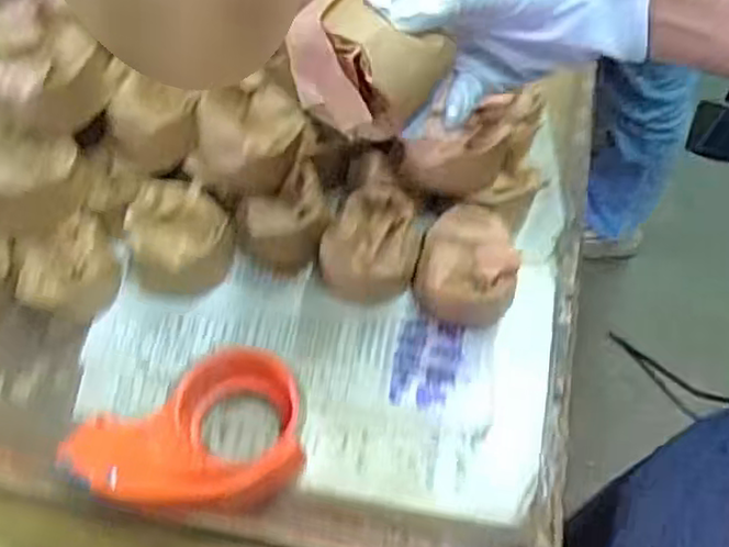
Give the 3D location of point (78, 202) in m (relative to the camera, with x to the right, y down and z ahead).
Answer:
(-0.211, -0.052, 0.542)

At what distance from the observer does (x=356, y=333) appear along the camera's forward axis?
56.5 centimetres

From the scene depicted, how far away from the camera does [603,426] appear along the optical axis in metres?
1.37

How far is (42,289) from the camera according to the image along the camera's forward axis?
53.1cm

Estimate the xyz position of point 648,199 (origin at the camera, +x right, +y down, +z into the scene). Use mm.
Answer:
(569, -148, 1492)

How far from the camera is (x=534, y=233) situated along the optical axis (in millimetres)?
588

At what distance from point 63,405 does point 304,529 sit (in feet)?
0.66

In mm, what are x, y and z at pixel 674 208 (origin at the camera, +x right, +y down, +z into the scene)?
(617, -130, 1482)

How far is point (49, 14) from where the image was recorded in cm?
50.6

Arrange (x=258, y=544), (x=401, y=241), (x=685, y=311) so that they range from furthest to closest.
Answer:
1. (x=685, y=311)
2. (x=401, y=241)
3. (x=258, y=544)

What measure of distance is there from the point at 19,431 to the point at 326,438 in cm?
21.9

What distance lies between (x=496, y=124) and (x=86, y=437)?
0.35 m

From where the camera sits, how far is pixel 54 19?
50.9 centimetres

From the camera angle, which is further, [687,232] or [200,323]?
[687,232]

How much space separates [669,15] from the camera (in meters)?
0.38

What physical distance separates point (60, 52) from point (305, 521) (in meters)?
0.36

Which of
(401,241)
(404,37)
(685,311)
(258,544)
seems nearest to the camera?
(404,37)

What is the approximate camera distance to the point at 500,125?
53.1 cm

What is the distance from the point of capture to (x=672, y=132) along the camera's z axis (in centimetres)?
124.1

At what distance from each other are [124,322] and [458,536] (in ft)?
0.97

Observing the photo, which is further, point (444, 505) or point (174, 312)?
point (174, 312)

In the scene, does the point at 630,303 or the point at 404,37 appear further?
the point at 630,303

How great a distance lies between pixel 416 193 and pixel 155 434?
0.857ft
